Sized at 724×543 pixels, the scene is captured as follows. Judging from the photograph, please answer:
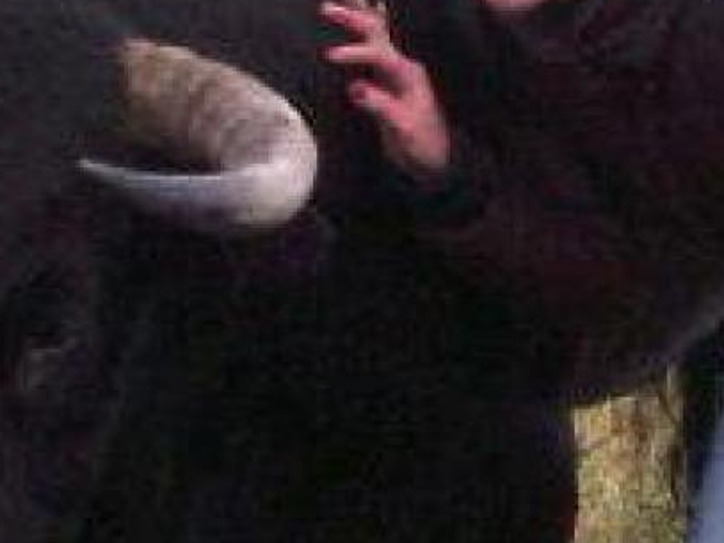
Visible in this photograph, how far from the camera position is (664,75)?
3.84m

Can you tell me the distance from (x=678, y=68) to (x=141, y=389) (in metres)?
1.00

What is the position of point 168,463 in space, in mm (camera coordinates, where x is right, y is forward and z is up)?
(-297, 4568, -294)

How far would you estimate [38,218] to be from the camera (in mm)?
3875

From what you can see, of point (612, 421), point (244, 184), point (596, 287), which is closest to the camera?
point (244, 184)

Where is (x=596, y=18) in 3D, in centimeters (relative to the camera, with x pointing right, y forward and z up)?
(30, 382, 32)

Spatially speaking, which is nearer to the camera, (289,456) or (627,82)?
(627,82)

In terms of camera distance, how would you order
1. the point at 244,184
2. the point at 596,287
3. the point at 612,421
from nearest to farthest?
the point at 244,184 < the point at 596,287 < the point at 612,421

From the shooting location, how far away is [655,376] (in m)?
5.76

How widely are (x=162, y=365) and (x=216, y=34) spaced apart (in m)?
0.50

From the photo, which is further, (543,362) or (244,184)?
(543,362)

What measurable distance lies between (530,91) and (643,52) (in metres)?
0.44

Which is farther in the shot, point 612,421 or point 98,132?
point 612,421

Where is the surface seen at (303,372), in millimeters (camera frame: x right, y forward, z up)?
(-93, 4722, -160)

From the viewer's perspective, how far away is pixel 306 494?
4.85 metres

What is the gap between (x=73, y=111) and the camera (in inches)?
157

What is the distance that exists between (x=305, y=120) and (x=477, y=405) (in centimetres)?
74

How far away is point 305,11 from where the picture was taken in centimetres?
459

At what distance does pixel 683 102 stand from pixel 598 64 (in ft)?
0.48

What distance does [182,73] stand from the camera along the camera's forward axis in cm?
406

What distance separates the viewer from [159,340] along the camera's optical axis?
14.3 feet

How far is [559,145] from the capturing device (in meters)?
4.27

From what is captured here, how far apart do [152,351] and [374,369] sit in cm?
56
